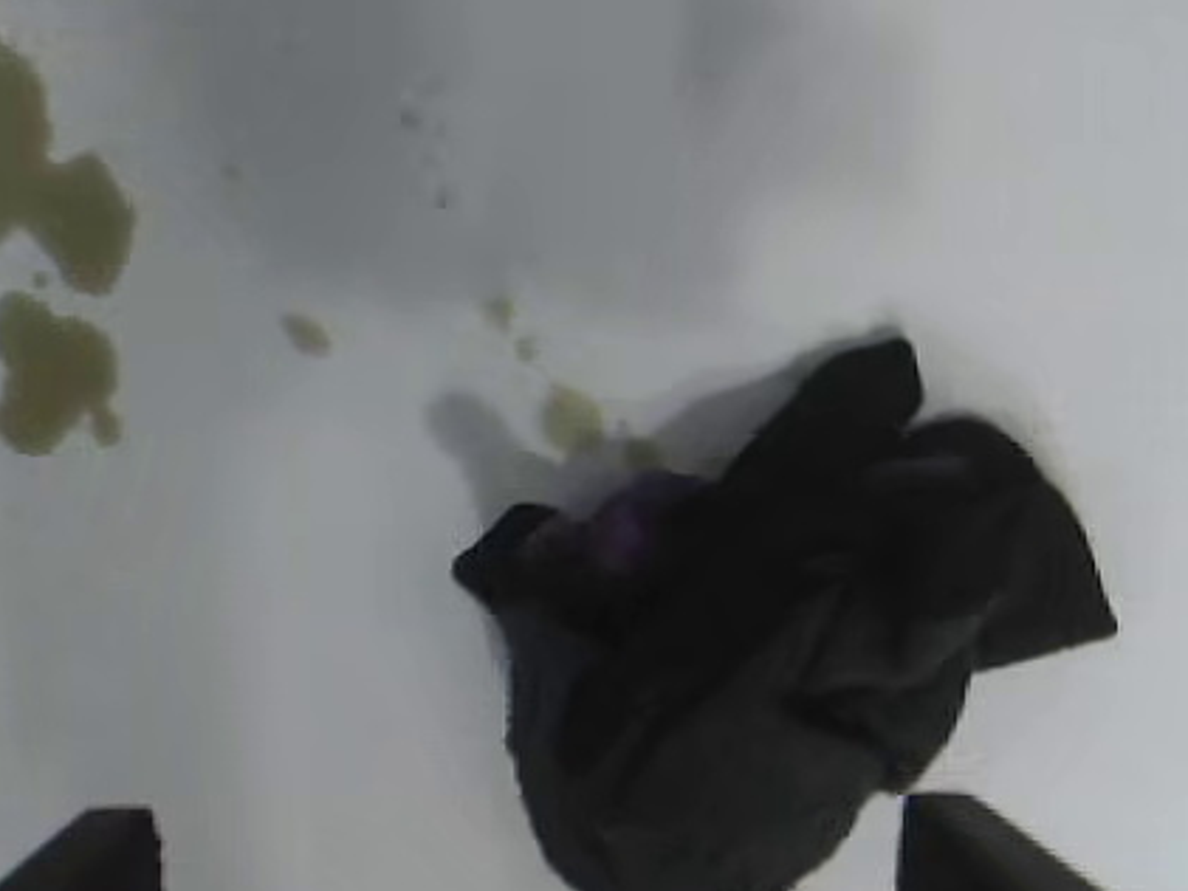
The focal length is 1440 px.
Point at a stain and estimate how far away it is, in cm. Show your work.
Position in the image: (60, 359)
Edge pixels: (51, 315), (56, 450)
Apparent size = √((56 - 51)² + (450 - 315)²) = 135 px
Real size ≈ 2.6 cm
Distance from the camera = focal length × real size / apparent size = 1440 × 2.6 / 135 = 27.7 cm
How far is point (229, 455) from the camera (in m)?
0.275
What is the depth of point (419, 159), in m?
0.248
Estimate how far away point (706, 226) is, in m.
0.237
